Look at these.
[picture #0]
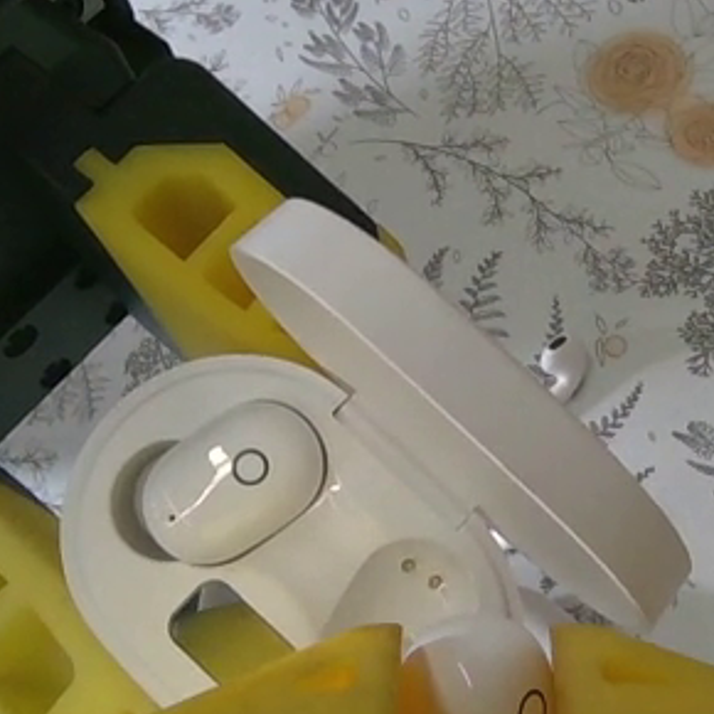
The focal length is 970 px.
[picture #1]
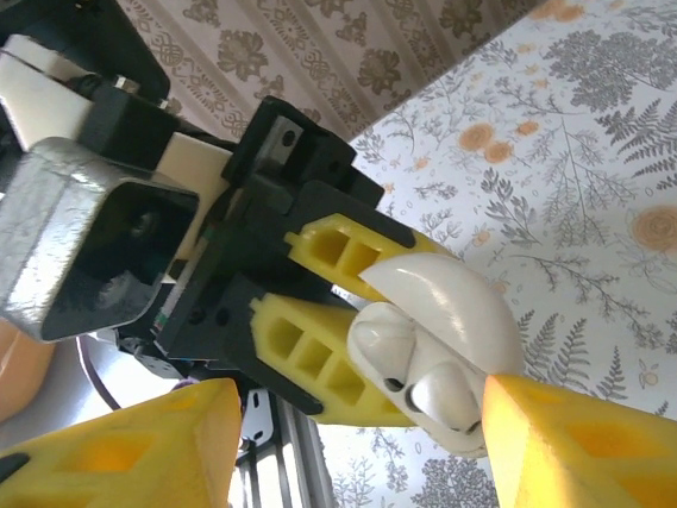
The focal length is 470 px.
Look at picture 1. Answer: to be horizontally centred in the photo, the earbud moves left.
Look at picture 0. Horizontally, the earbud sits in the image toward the left.
